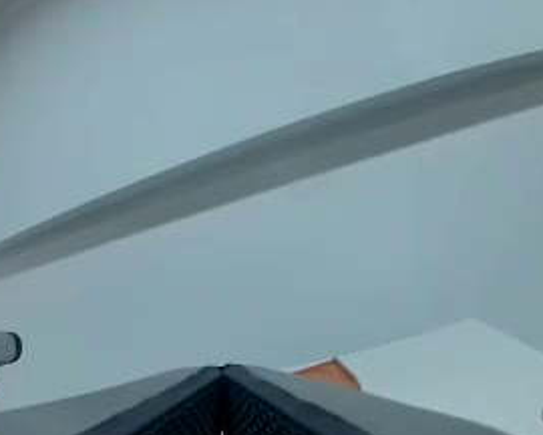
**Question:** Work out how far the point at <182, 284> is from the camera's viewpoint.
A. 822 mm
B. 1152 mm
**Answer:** B

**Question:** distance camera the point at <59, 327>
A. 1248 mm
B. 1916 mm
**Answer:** A

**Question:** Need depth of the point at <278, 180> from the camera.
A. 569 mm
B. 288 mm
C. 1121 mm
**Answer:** C

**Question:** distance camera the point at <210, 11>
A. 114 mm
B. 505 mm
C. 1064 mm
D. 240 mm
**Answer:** C

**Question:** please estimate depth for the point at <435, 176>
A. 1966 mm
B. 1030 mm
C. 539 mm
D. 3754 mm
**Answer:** B

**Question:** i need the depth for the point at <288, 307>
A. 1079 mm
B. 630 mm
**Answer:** A

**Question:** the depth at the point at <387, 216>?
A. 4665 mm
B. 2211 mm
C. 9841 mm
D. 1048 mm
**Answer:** D

